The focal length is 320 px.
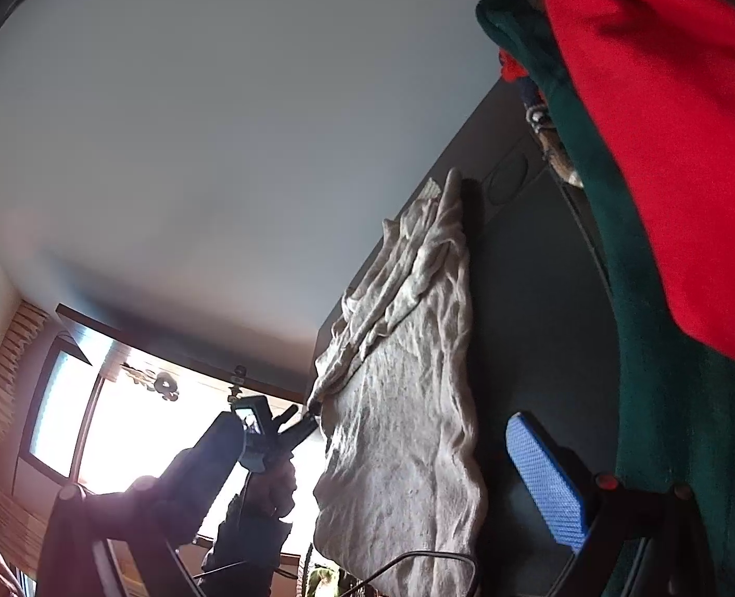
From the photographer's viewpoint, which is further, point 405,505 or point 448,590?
point 405,505

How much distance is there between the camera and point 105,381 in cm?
179.8

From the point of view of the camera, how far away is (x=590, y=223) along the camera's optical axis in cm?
16.1

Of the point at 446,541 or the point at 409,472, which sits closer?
the point at 446,541

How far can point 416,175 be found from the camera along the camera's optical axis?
1.861 feet

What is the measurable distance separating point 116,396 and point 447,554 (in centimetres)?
255.4

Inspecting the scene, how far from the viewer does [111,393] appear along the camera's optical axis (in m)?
1.758

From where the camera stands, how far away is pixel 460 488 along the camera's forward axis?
0.176 m

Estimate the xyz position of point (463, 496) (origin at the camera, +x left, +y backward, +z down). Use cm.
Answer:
(-6.0, -17.0, 12.4)

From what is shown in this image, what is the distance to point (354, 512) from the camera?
1.044ft

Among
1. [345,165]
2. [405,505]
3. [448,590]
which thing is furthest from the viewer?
[345,165]

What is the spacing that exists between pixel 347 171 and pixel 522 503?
1.937 ft

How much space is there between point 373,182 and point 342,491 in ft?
1.744

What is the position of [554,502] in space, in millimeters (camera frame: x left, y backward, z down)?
(-52, -65, 56)

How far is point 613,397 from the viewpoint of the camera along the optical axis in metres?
0.111

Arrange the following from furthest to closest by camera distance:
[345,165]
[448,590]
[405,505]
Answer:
[345,165]
[405,505]
[448,590]

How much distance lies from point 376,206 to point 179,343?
1152 mm

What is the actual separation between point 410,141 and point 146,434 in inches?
92.22

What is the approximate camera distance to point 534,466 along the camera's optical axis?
0.081 meters

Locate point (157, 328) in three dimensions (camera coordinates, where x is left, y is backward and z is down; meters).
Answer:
(0.941, -1.221, 0.116)

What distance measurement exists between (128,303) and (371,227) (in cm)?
111.4

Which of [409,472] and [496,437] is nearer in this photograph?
[496,437]

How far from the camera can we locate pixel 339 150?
0.554 m
